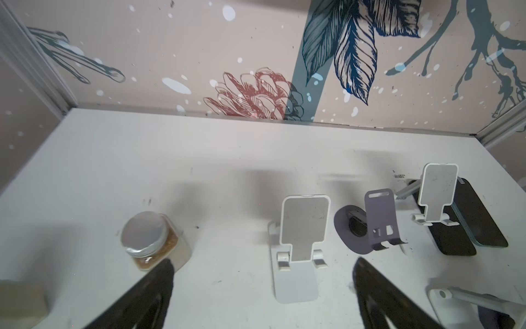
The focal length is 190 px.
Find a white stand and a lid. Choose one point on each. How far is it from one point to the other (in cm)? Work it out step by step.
White stand: pixel (300, 232), depth ≈ 24.7 cm
Lid: pixel (145, 231), depth ≈ 19.7 cm
Offset in the image plane ≈ 17.6 cm
Depth offset = 24.7 - 19.7 = 5.0 cm
Straight-line distance = √(offset in the image plane² + depth offset²) = √(17.6² + 5.0²) = 18.3 cm
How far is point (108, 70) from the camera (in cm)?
41.4
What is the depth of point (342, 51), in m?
0.41
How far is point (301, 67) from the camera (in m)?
0.43
